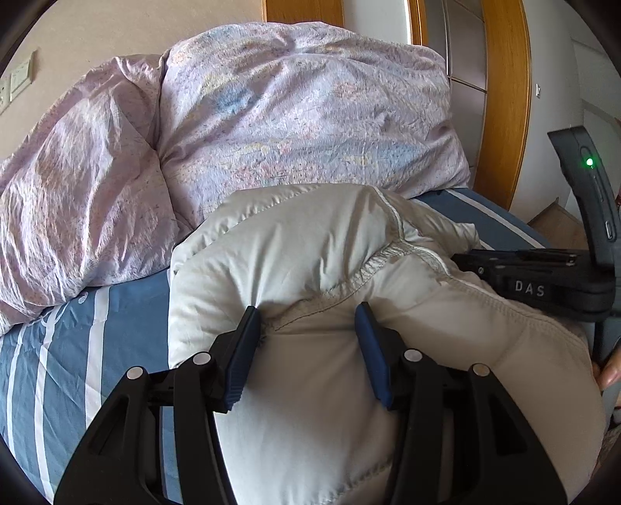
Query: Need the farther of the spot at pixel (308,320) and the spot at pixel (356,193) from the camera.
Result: The spot at pixel (356,193).
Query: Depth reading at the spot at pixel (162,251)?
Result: 26.9 centimetres.
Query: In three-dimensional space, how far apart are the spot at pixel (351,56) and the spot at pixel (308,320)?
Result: 37.4 centimetres.
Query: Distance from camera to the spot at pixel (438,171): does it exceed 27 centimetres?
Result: Yes.
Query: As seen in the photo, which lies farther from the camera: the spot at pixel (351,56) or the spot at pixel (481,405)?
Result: The spot at pixel (351,56).
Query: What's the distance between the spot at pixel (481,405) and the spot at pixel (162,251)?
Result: 33.3 centimetres.
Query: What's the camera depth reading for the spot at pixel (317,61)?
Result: 25.5 centimetres.
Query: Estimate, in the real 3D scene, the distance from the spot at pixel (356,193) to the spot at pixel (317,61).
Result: 24.7 centimetres.
